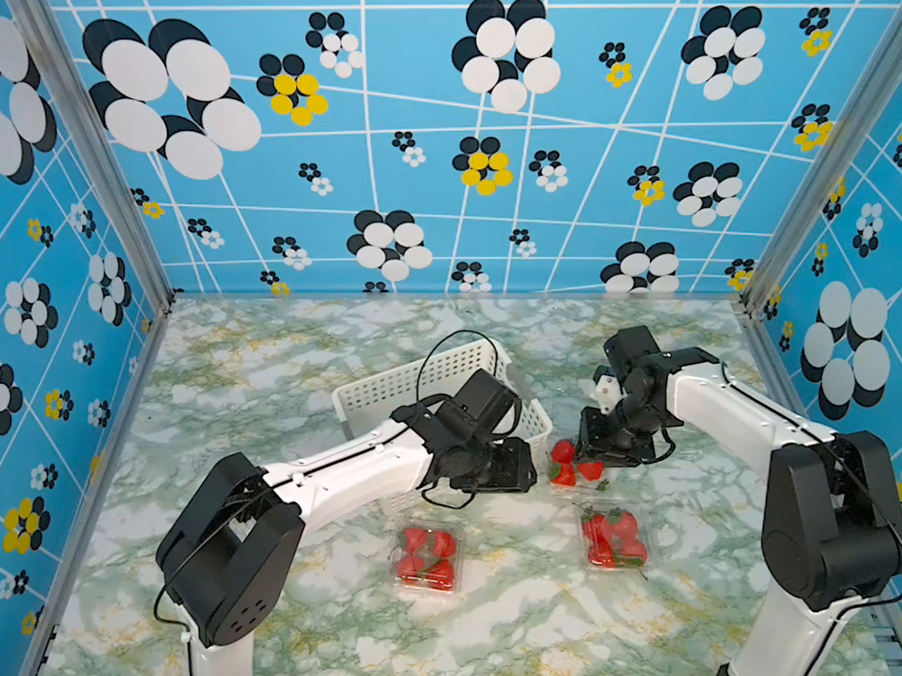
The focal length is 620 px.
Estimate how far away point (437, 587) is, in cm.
83.8
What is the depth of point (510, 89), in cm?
94.7
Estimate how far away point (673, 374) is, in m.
0.678
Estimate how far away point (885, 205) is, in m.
0.921
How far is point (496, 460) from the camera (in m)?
0.770
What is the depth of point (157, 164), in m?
1.038
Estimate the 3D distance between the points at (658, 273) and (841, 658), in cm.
70.1
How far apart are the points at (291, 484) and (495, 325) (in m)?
0.734
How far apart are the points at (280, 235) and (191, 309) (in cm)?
23.6
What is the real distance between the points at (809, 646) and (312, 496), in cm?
46.9
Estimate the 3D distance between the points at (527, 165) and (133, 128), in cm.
64.6
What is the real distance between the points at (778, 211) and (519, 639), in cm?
86.9
